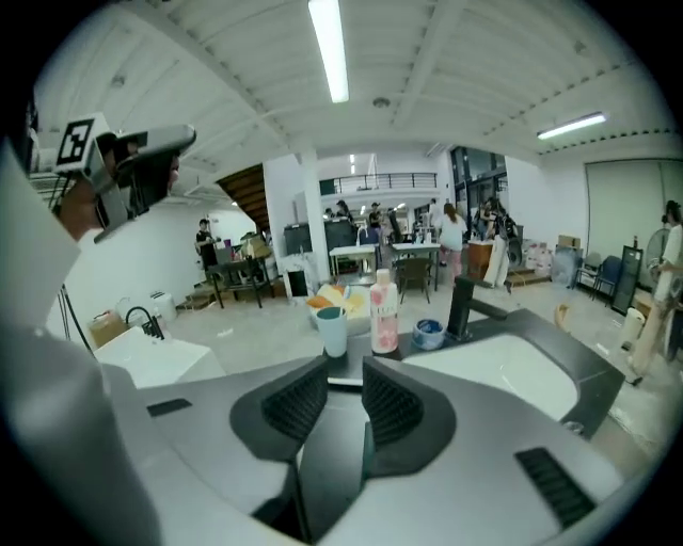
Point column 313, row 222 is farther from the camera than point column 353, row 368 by 2.27 metres.
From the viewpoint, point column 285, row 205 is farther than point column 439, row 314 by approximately 1.41 metres.
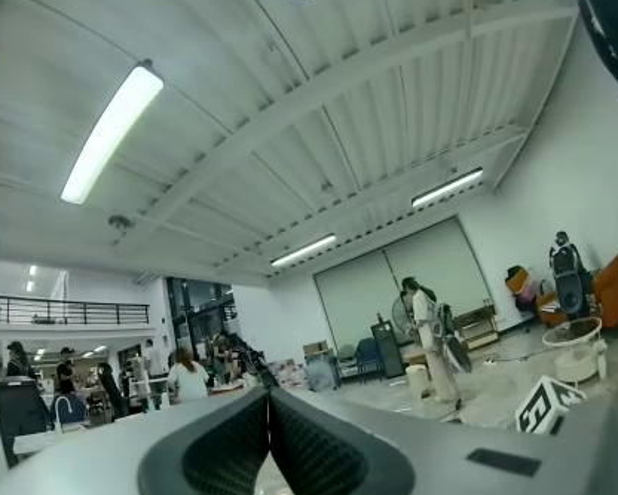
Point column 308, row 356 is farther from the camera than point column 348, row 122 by 2.27 metres.
